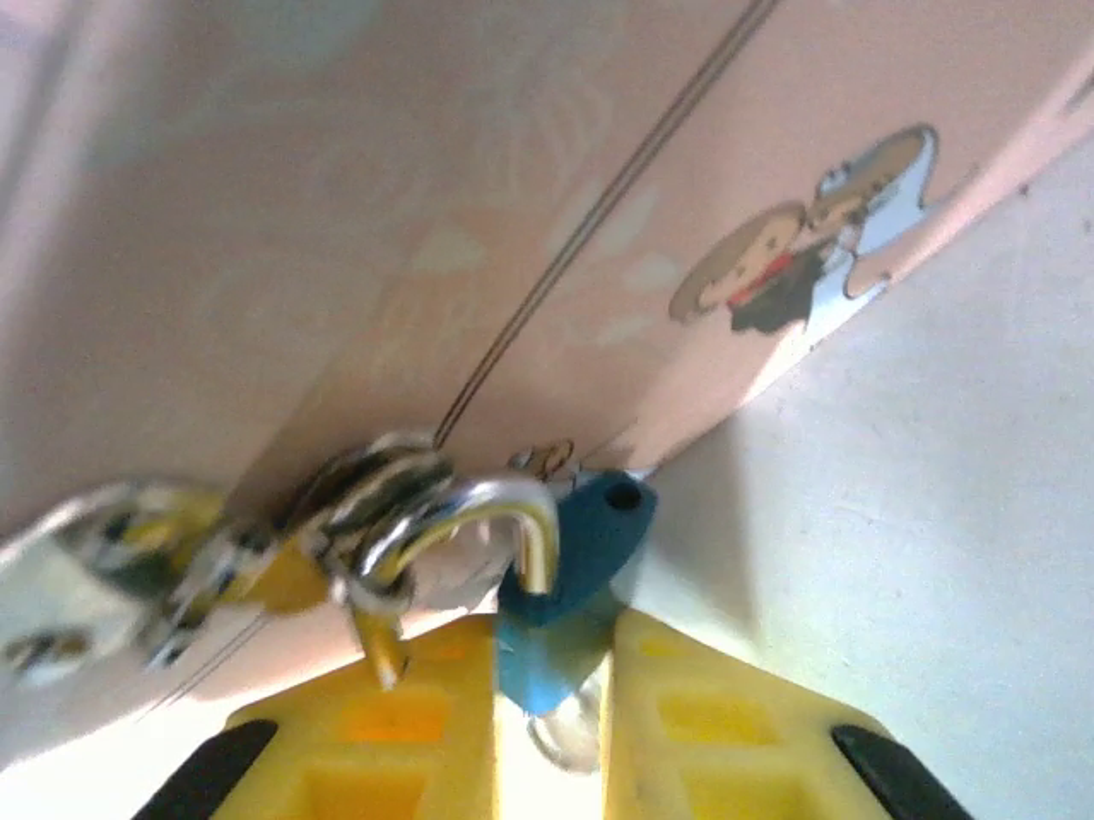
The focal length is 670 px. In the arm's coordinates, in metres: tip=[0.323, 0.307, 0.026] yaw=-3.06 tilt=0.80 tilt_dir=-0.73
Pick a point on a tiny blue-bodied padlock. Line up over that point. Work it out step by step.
Tiny blue-bodied padlock: pixel (580, 544)
Where the gripper would land: (553, 649)
Offset right in the picture: about 0.009 m
Offset up in the picture: about 0.016 m
Picture right, in the arm's axes = (cos(yaw), sin(yaw)) = (cos(-3.06), sin(-3.06)) = (-0.997, -0.082)
Picture up, in the arm's axes = (-sin(yaw), cos(yaw)) = (0.082, -0.997)
Move = offset right * picture right + offset up * picture up = 0.009 * (-0.997, -0.082) + 0.016 * (0.082, -0.997) = (-0.008, -0.017) m
Target = tip + move = (0.323, 0.307) + (-0.008, -0.017) = (0.315, 0.290) m
Distance to move = sqrt((-0.008)^2 + (-0.017)^2) = 0.019 m
Lined up before the move (within 0.02 m)? 0.019 < 0.02, so yes
